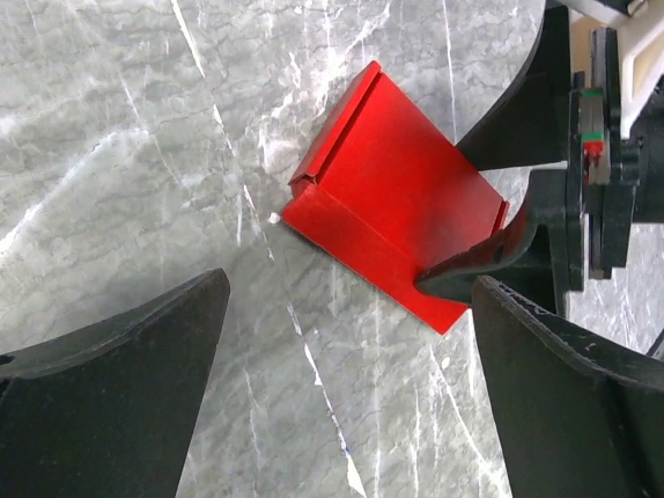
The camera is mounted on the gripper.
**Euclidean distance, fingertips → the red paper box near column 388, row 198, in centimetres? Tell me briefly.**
About 10 cm from the red paper box near column 388, row 198.

